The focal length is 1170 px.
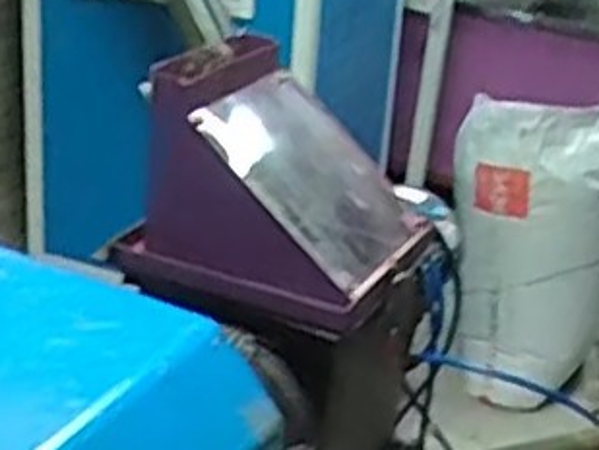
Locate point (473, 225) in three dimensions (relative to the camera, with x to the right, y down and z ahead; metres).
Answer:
(0.371, 0.002, 2.463)

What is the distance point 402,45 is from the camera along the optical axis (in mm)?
2921

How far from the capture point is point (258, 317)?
117.2 cm

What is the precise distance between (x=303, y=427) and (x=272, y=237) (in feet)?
0.605

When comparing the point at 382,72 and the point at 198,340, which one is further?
the point at 382,72

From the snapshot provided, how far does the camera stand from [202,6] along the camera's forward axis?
7.277 ft

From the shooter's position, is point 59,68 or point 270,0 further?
point 59,68

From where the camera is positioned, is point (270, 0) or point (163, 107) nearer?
point (163, 107)

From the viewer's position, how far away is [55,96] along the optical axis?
9.036ft

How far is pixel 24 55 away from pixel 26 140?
216 millimetres

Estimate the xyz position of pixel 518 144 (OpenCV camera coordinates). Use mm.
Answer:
(445, -163, 2344)

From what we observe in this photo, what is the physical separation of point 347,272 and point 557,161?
1.397m

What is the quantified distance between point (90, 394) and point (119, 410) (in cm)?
2.1

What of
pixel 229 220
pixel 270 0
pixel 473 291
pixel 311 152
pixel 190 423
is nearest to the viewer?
pixel 190 423

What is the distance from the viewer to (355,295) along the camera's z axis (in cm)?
114.9

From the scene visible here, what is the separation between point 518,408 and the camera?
2.608 meters

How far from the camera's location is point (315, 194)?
1239 mm

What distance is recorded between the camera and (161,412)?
29.29 inches

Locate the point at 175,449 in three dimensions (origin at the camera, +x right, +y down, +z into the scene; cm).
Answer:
(-7.7, 14.0, 74.4)

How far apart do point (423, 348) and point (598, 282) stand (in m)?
1.418

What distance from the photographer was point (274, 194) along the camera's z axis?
1182 millimetres

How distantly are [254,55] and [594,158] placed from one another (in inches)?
55.32

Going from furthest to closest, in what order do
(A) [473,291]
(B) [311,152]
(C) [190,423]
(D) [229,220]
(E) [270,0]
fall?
(A) [473,291], (E) [270,0], (B) [311,152], (D) [229,220], (C) [190,423]
